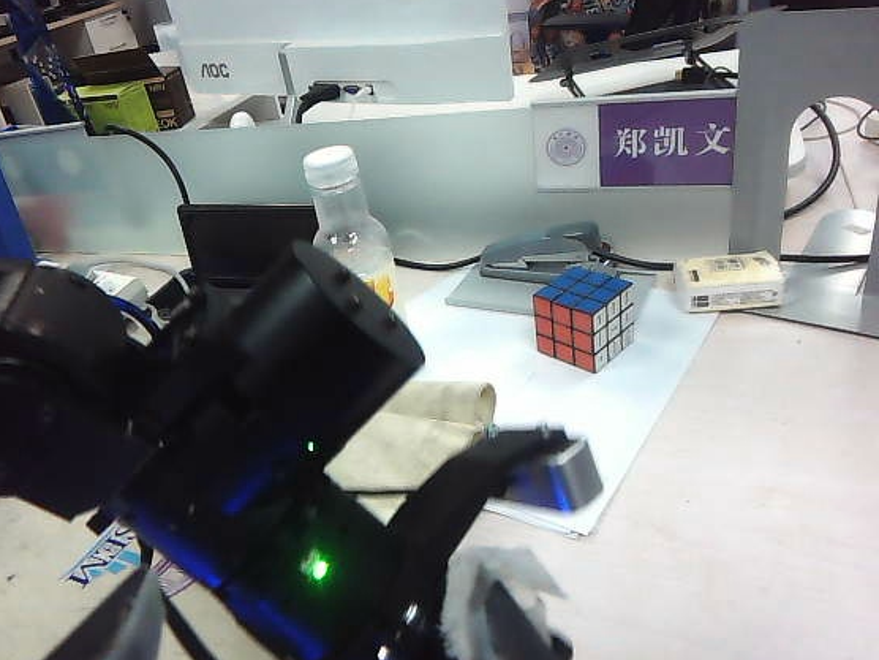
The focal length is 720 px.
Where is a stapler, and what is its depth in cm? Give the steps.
Pixel: (533, 257)
Opposite edges: (481, 271), (600, 242)
Size in the image = √((600 - 481)² + (271 - 242)²) = 122 px
True size ≈ 12.1 cm
Distance from the camera = focal length · true size / size in the image = 720 · 12.1 / 122 = 71.4 cm
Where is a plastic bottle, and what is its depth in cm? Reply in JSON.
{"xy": [353, 236], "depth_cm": 57.0}
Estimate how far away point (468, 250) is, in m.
0.788
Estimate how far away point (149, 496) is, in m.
0.232
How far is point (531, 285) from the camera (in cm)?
71.5
